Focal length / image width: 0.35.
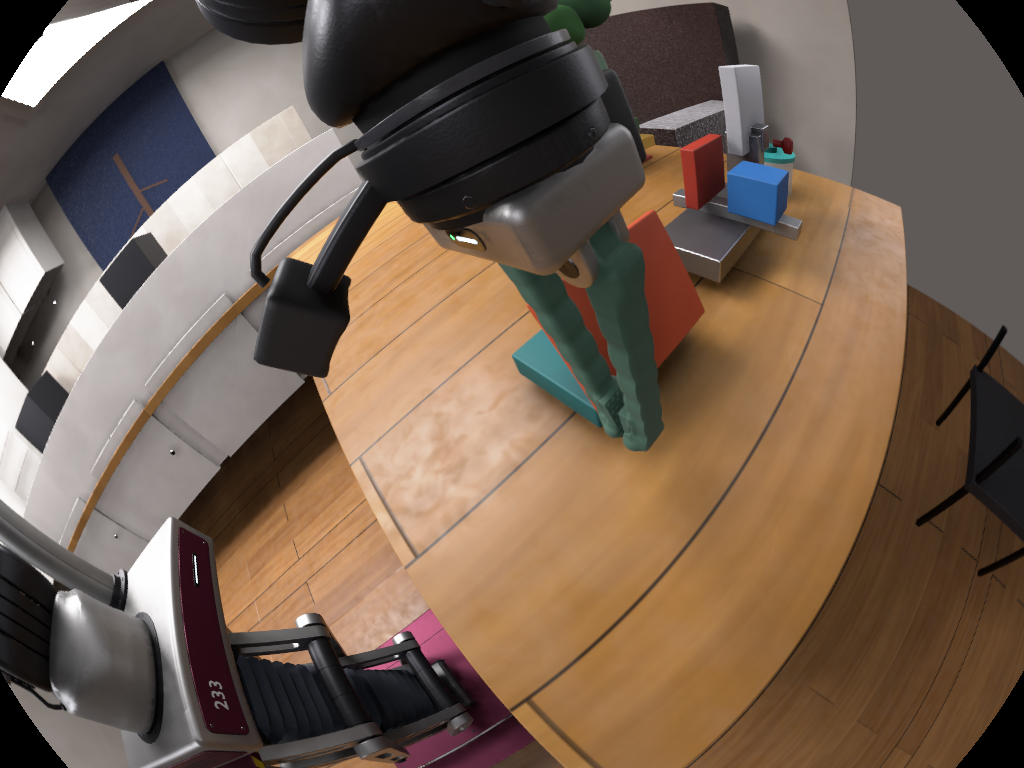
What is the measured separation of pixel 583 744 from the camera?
5.22 inches

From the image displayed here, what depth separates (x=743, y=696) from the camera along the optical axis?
11.9 cm

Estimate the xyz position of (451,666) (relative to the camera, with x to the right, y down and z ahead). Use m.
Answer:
(-0.164, 0.767, 0.737)

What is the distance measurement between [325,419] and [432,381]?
6.518ft

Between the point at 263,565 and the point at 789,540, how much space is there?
2.21 m

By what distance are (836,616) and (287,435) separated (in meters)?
2.99

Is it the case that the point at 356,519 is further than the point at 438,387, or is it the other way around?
the point at 356,519

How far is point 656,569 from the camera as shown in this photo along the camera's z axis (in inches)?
7.72

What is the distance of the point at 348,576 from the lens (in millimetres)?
1286

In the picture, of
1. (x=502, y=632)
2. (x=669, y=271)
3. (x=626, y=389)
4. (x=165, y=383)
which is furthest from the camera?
(x=165, y=383)

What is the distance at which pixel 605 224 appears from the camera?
3.48 inches

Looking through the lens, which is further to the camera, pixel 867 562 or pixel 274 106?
pixel 274 106

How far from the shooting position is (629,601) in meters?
0.19

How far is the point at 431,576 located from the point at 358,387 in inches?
10.60

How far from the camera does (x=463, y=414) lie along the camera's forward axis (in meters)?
0.34

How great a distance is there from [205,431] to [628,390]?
1.92 meters

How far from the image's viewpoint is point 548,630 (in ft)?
0.63

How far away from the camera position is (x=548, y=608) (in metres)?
0.20

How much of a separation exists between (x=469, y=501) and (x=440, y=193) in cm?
24.9

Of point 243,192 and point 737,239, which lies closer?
point 737,239

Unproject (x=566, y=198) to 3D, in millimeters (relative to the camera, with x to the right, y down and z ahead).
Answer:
(12, -41, 70)

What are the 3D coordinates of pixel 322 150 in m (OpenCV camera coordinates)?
(-0.796, -0.981, 1.110)

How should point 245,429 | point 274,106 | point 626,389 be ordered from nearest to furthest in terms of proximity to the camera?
point 626,389 → point 245,429 → point 274,106
